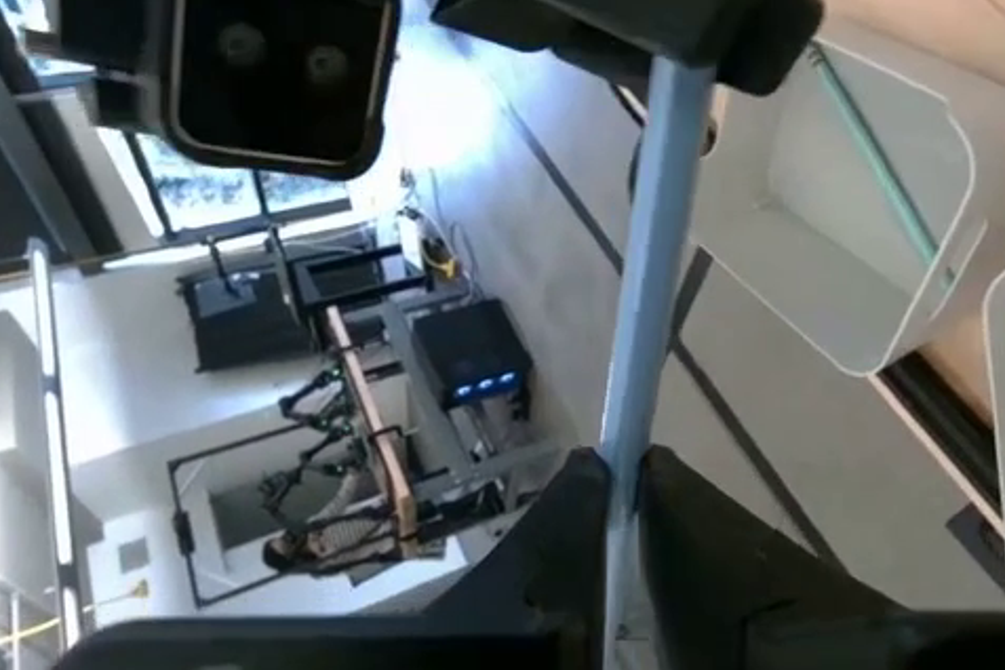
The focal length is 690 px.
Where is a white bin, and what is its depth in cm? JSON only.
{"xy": [797, 226], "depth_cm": 45.0}
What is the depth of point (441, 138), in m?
3.421
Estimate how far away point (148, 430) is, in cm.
374.7
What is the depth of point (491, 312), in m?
3.309
